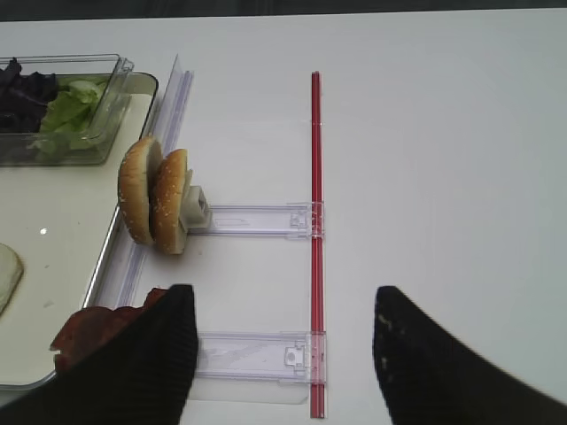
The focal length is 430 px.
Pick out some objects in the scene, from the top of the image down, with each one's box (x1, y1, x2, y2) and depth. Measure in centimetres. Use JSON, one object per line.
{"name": "clear plastic container", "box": [0, 54, 134, 166], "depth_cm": 44.4}
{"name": "dark purple lettuce", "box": [0, 58, 58, 133], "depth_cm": 49.5}
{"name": "red rod", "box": [310, 72, 325, 419], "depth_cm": 32.0}
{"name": "white tray", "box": [0, 73, 157, 390], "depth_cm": 42.6}
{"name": "green lettuce", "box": [34, 76, 107, 158], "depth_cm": 46.9}
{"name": "bread slice", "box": [118, 136, 163, 244], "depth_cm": 33.9}
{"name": "bread slice", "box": [151, 149, 191, 254], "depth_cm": 34.8}
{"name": "bread slice", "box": [0, 243, 24, 313], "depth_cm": 37.9}
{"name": "brown meat piece", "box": [50, 289, 167, 373], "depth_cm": 29.7}

